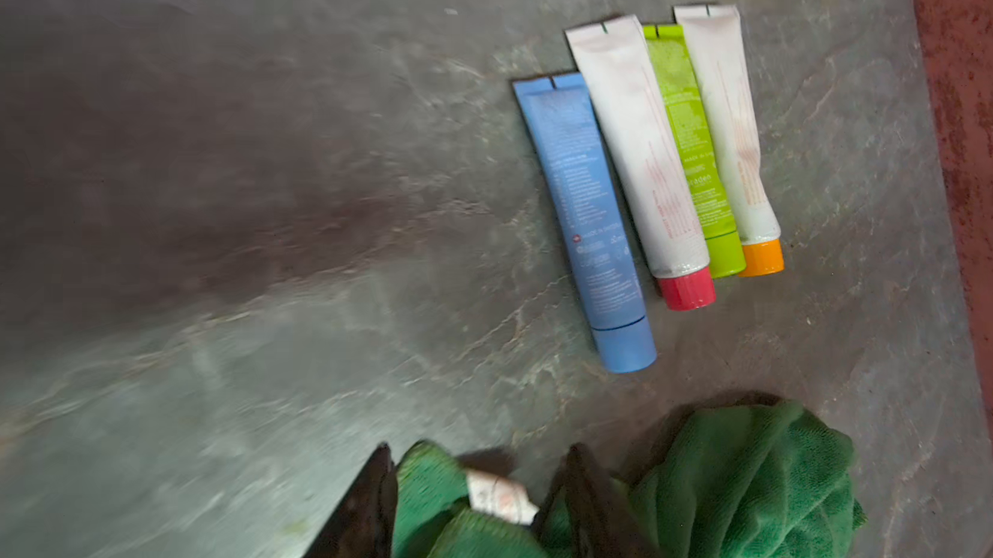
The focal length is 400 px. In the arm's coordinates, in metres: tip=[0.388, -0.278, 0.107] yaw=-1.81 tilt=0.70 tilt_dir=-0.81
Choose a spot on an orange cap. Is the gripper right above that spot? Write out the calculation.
Orange cap: at (762, 256)
Going straight down, the gripper lands at: (394, 378)
Gap right in the picture ≈ 0.222 m
Gap up in the picture ≈ 0.053 m
Picture right, in the arm's axes = (cos(yaw), sin(yaw)) = (cos(-1.81), sin(-1.81)) = (-0.237, -0.972)
Picture up, in the arm's axes = (-sin(yaw), cos(yaw)) = (0.972, -0.237)
Move = gap right * picture right + gap up * picture up = 0.222 * (-0.237, -0.972) + 0.053 * (0.972, -0.237) = (-0.001, -0.228) m
New position = tip + move = (0.388, -0.278) + (-0.001, -0.228) = (0.387, -0.506) m
Length of the move = sqrt((-0.001)^2 + (-0.228)^2) = 0.228 m
Lined up (within 0.02 m)? 0.228 >= 0.02, so no
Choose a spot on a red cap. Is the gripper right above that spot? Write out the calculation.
Red cap: at (686, 291)
Going straight down, the gripper lands at: (394, 378)
Gap right in the picture ≈ 0.156 m
Gap up in the picture ≈ 0.034 m
Picture right, in the arm's axes = (cos(yaw), sin(yaw)) = (cos(-1.81), sin(-1.81)) = (-0.237, -0.972)
Picture up, in the arm's axes = (-sin(yaw), cos(yaw)) = (0.972, -0.237)
Move = gap right * picture right + gap up * picture up = 0.156 * (-0.237, -0.972) + 0.034 * (0.972, -0.237) = (-0.004, -0.160) m
New position = tip + move = (0.388, -0.278) + (-0.004, -0.160) = (0.384, -0.438) m
Length of the move = sqrt((-0.004)^2 + (-0.160)^2) = 0.160 m
Lined up (within 0.02 m)? 0.160 >= 0.02, so no
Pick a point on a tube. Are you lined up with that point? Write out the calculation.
Tube: at (554, 99)
Going straight down, the gripper lands at: (394, 378)
Gap right in the picture ≈ 0.079 m
Gap up in the picture ≈ 0.131 m
Picture right, in the arm's axes = (cos(yaw), sin(yaw)) = (cos(-1.81), sin(-1.81)) = (-0.237, -0.972)
Picture up, in the arm's axes = (-sin(yaw), cos(yaw)) = (0.972, -0.237)
Move = gap right * picture right + gap up * picture up = 0.079 * (-0.237, -0.972) + 0.131 * (0.972, -0.237) = (0.109, -0.108) m
New position = tip + move = (0.388, -0.278) + (0.109, -0.108) = (0.497, -0.386) m
Length of the move = sqrt(0.109^2 + (-0.108)^2) = 0.153 m
Lined up (within 0.02 m)? 0.153 >= 0.02, so no
